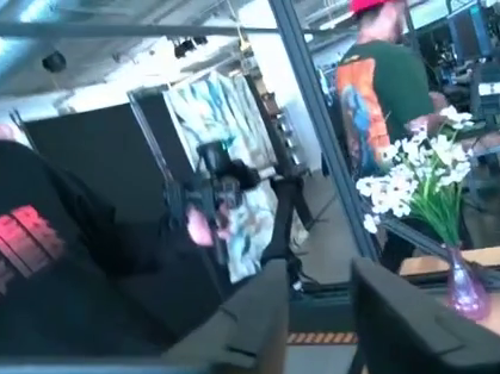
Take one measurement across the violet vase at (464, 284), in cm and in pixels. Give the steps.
Actual size ≈ 6.1 cm
Edge pixels: (448, 284), (482, 284)
Size in the image = 482 − 448 = 34 px
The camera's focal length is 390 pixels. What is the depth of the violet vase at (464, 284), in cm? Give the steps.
Distance from the camera = focal length × actual size ÷ size in the image = 390 × 6.1 ÷ 34 = 70.0 cm
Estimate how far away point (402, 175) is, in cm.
67.6
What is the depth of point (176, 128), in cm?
294.5
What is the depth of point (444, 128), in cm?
63.2
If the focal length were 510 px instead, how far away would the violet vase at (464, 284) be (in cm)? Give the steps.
Distance from the camera = focal length × actual size ÷ size in the image = 510 × 6.1 ÷ 34 = 91.5 cm
